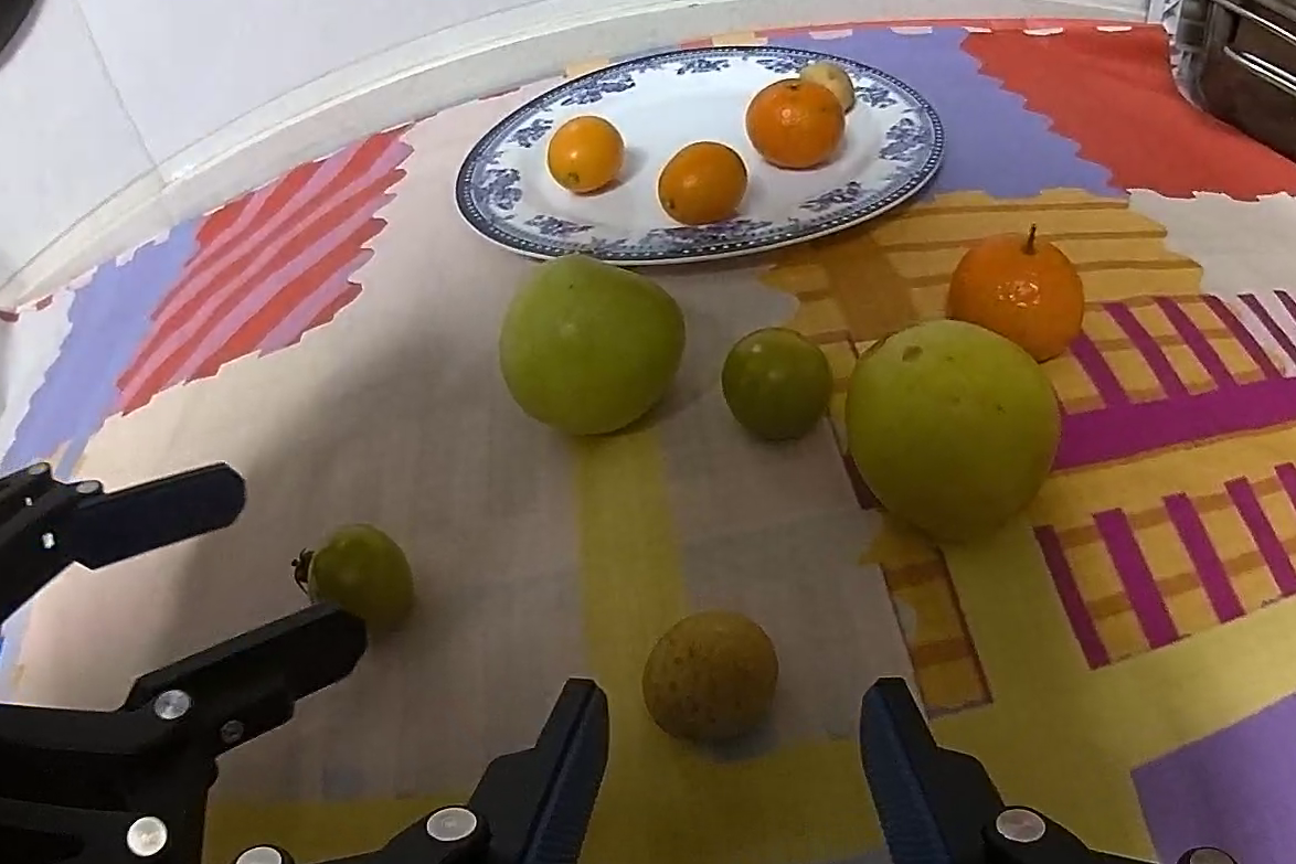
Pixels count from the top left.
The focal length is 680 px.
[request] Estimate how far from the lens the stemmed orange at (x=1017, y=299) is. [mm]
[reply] approx. 172 mm
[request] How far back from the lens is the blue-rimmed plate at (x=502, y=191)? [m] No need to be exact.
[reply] approx. 0.26 m
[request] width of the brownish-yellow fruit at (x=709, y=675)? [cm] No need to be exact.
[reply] approx. 3 cm
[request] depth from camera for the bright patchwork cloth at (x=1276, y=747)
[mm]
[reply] approx. 120 mm
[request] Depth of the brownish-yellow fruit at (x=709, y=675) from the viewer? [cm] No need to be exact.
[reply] approx. 13 cm
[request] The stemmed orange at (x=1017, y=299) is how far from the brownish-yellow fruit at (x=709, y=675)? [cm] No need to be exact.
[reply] approx. 13 cm
